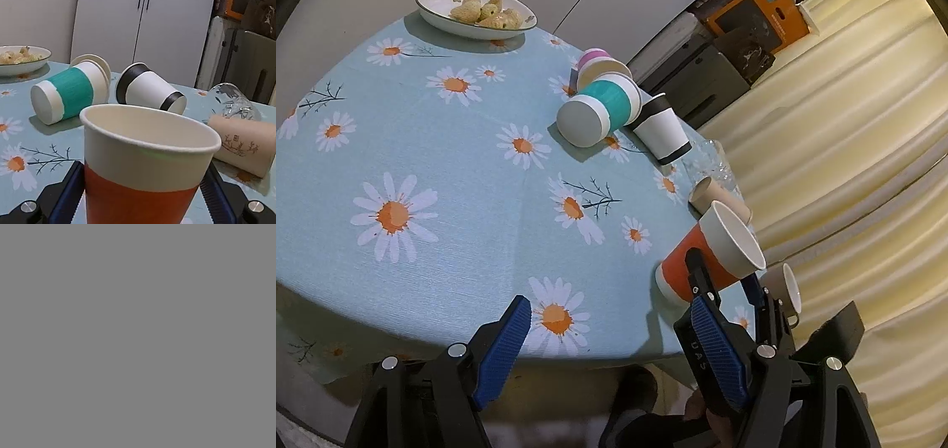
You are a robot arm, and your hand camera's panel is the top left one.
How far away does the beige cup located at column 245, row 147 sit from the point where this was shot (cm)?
approx. 21.3 centimeters
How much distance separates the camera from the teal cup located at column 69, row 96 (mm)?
approx. 255 millimeters
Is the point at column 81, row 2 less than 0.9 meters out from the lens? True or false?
false
